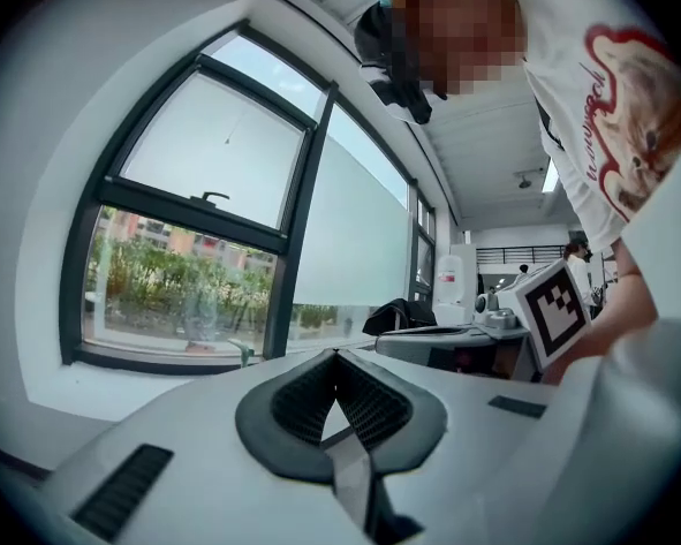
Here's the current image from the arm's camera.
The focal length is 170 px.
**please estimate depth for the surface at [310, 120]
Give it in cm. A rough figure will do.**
~93 cm

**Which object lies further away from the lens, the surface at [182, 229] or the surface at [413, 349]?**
the surface at [182, 229]

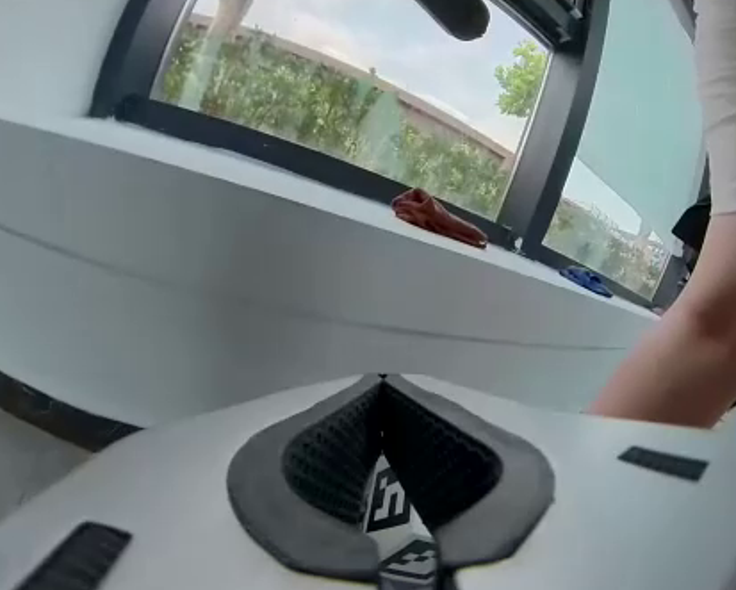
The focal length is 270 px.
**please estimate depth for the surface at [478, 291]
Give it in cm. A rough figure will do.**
~28 cm

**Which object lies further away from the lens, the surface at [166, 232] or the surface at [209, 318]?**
the surface at [209, 318]

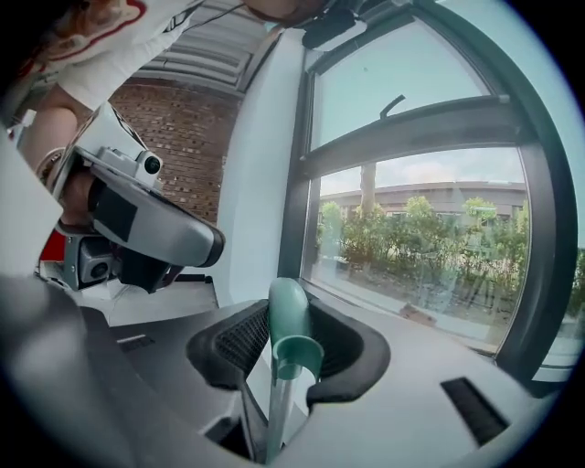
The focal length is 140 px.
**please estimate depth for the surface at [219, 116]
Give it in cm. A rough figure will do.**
~137 cm

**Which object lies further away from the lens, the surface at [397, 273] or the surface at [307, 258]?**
the surface at [307, 258]

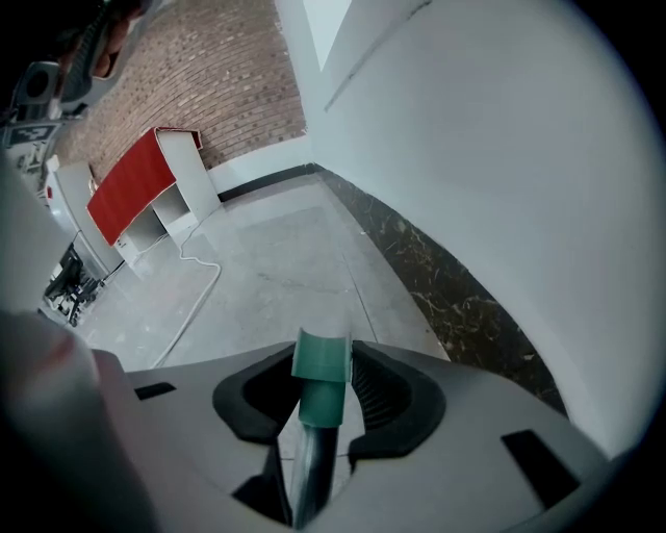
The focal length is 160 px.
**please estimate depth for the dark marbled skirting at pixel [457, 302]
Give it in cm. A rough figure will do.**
~11 cm

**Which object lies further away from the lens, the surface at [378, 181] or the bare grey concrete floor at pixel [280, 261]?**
the bare grey concrete floor at pixel [280, 261]

